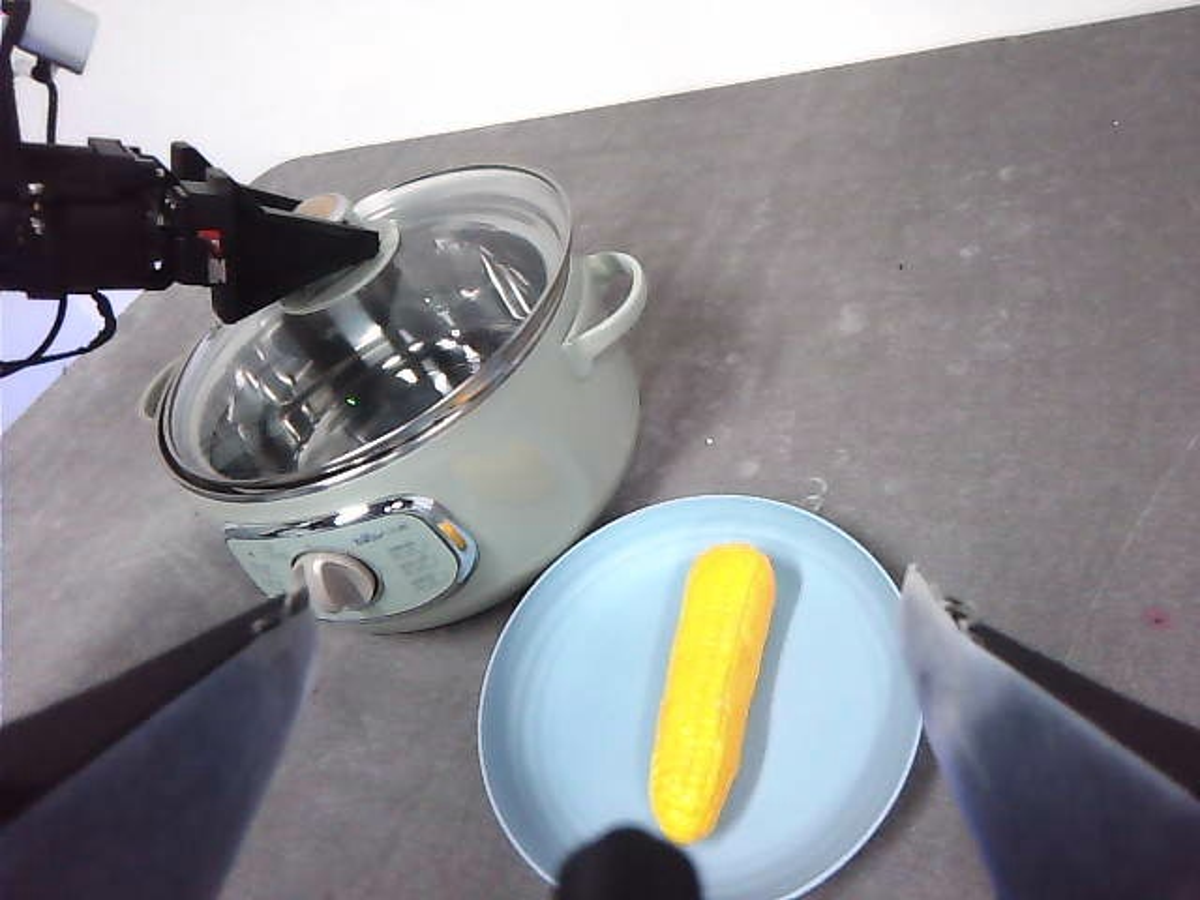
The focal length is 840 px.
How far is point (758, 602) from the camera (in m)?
0.38
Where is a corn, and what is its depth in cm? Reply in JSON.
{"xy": [726, 608], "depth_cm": 37.3}
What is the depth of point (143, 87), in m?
1.00
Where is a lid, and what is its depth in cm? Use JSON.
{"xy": [323, 385], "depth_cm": 53.3}
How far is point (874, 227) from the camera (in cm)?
58.5
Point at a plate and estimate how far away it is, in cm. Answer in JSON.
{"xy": [572, 683], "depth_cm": 41.3}
